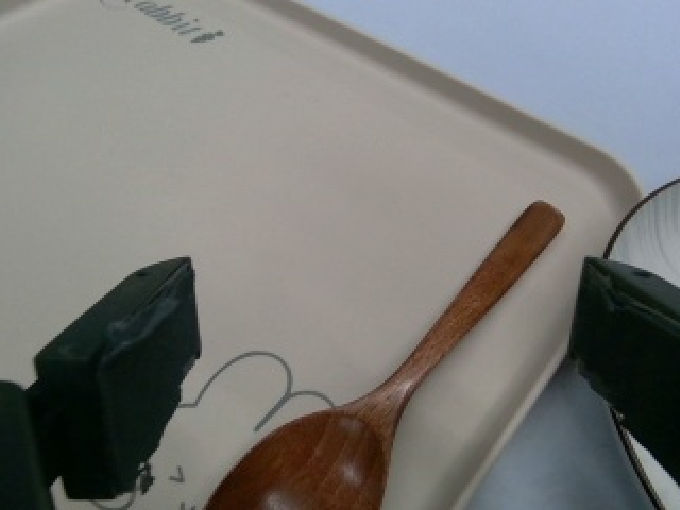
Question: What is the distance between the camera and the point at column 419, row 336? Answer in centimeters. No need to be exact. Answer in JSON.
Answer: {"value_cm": 17}

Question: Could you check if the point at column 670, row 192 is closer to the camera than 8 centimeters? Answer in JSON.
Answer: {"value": false}

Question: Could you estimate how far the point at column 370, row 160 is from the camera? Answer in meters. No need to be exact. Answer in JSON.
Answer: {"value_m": 0.22}

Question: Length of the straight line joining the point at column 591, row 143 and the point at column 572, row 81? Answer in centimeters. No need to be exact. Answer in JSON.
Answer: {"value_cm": 6}

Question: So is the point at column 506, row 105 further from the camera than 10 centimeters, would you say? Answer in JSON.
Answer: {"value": true}

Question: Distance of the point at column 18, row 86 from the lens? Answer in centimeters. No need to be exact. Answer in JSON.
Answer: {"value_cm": 26}

